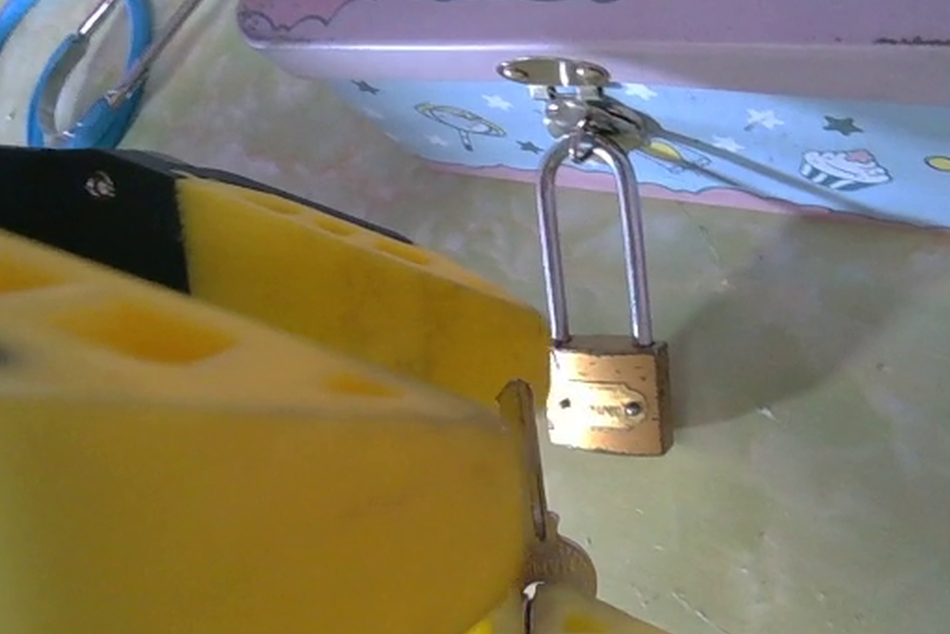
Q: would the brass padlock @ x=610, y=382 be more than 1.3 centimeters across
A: yes
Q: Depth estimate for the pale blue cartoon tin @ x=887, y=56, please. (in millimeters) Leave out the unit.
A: 100
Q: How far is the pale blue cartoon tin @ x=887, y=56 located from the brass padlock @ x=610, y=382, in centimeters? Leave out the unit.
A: 8.7
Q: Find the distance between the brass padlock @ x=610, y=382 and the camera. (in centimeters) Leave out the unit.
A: 16.5
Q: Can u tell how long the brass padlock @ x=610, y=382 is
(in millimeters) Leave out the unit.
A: 72
